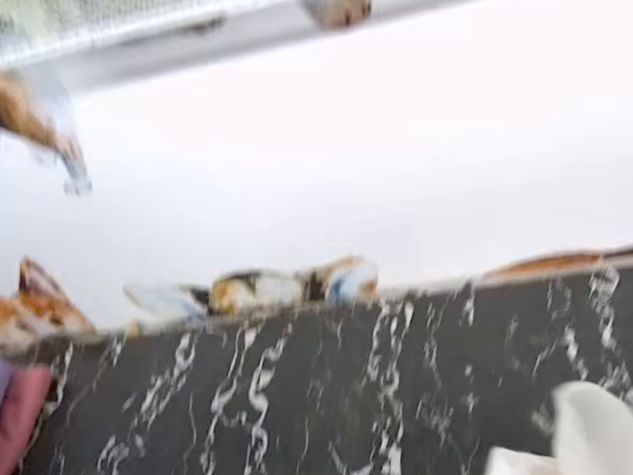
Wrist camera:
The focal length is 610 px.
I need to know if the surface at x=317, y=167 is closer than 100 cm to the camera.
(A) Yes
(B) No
(A) Yes
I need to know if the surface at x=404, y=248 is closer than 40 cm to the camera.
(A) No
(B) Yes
(A) No
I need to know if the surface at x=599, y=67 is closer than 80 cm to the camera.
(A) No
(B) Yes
(B) Yes
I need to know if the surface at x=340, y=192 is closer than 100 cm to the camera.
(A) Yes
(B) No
(A) Yes
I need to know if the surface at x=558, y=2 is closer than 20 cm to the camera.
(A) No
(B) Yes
(A) No
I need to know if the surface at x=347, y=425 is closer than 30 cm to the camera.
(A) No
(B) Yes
(A) No
